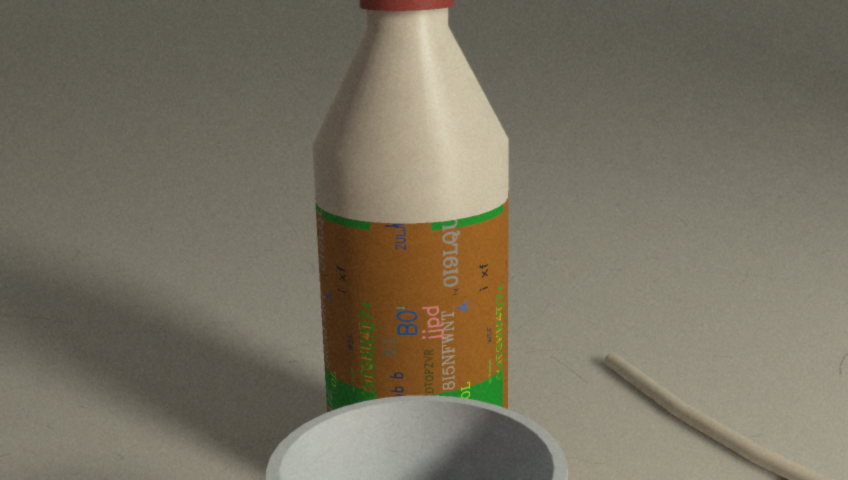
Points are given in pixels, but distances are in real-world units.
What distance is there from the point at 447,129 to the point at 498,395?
0.096 metres

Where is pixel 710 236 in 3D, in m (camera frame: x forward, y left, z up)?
(0.658, -0.182, 0.002)

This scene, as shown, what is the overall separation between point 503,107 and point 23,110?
1.709 ft

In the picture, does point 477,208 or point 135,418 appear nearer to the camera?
point 477,208

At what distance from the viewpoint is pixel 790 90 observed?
3.756 feet

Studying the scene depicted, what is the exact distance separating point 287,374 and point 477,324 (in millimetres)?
166

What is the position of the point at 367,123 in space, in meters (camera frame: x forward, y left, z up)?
(0.317, 0.017, 0.036)

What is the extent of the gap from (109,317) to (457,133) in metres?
0.300

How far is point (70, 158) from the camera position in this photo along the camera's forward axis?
905 mm

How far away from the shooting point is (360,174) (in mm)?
317

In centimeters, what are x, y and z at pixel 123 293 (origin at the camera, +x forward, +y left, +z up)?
(58.3, 16.9, -3.0)

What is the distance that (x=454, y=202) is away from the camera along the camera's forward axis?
0.319 meters

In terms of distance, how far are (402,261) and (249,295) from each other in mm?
270

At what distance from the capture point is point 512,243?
2.143ft

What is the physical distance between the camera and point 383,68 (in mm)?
319

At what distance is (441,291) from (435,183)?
35 millimetres

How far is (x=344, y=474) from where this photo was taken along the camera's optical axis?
26.5 centimetres

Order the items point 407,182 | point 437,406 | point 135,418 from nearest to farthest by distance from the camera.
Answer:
point 437,406 → point 407,182 → point 135,418

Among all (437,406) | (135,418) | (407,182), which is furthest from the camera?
(135,418)

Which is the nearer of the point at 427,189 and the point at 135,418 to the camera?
the point at 427,189

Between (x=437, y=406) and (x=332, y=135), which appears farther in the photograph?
(x=332, y=135)

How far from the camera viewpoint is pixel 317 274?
0.606 m

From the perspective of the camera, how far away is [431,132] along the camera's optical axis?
0.315 metres
